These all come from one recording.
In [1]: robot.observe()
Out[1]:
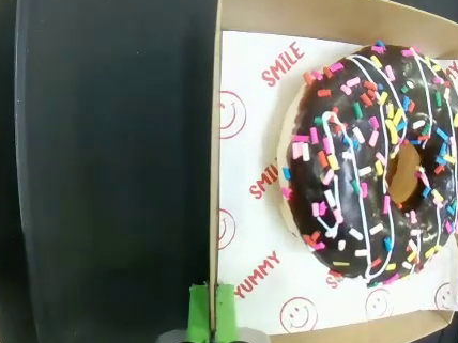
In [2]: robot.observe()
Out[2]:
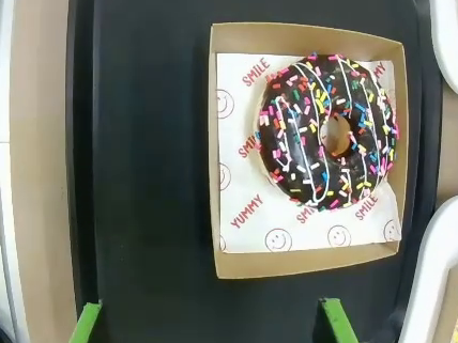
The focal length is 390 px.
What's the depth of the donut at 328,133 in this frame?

About 0.233 m

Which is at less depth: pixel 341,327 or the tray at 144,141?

Pixel 341,327

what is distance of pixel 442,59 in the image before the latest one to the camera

About 0.143 m

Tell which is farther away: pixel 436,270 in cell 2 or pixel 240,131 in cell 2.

Pixel 436,270 in cell 2

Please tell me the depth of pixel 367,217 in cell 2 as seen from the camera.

About 0.260 m

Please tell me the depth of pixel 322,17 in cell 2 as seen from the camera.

About 0.251 m

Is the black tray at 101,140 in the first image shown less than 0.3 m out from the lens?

Yes

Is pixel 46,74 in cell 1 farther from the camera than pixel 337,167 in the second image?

No

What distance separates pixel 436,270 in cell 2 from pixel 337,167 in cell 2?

About 0.165 m

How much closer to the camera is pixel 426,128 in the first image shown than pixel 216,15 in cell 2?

0.103 m

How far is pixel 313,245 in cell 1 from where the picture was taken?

About 0.122 m

